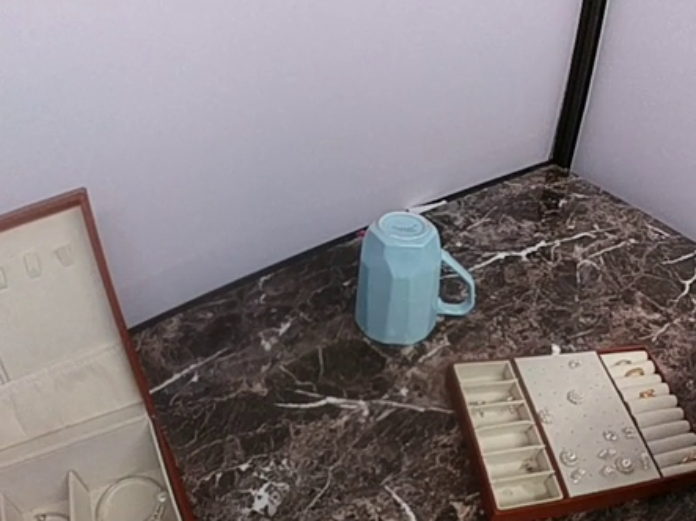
### Suppose the cream-lined tray near (577, 432) gets flicked horizontally so it leaves the picture as soon as possible. Does it go right or left?
Right

### In a per-half count of items, which half's total, right or left, does the reddish wooden box near (25, 413) add to?
Left

### If arms enter from the left and right edges of the photo and the nearer arm always does the grasp, should the right arm take the cream-lined tray near (577, 432)?
Yes

